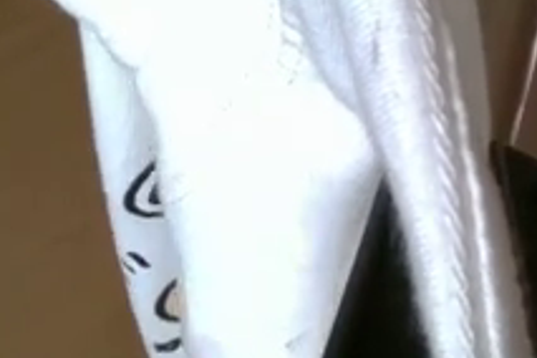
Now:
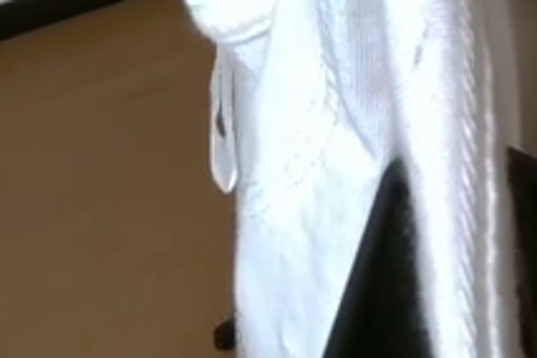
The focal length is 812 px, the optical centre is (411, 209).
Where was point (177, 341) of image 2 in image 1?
[110, 310]
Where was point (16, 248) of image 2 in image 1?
out of view
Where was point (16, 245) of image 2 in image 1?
out of view
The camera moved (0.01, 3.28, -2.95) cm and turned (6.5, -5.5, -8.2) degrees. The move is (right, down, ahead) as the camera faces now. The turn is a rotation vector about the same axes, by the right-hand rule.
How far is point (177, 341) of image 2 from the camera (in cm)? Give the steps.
In image 1: (110, 310)
Lens distortion: small
Corrected for the turn = (110, 310) rotated by (-6.5, 5.5, 8.2) degrees = (174, 362)
Shift in y = 362 - 341 = 21 px
Pixels from centre = 362 - 209 = 153 px
Depth = (focal length * move down - pixels from centre * move ahead) / shift = (812 * 3.28 - 153 * (-2.95)) / 21 = (2663.36 - (-451.35)) / 21 = 3114.71 / 21 = 148.3 cm
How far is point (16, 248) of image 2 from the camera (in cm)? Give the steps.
In image 1: out of view, so can't triangulate
Depth by eye ~ 154.4 cm
